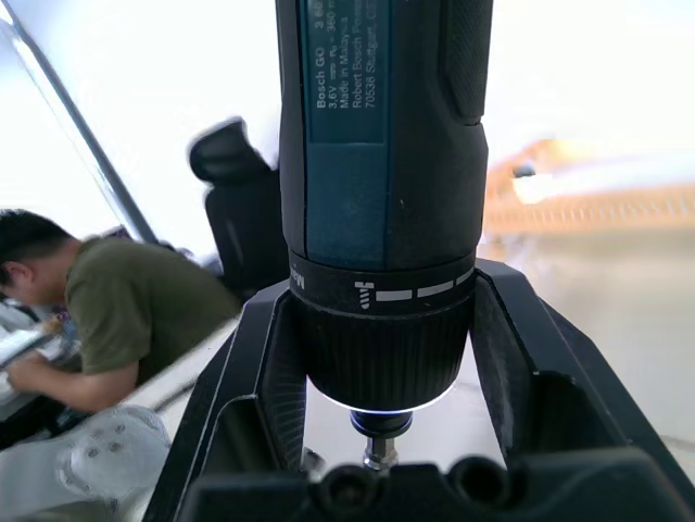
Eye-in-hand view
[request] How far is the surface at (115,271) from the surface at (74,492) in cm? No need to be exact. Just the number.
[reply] 77
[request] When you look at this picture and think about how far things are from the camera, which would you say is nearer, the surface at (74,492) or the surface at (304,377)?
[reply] surface at (304,377)
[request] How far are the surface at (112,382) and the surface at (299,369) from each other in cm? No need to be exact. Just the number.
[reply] 95
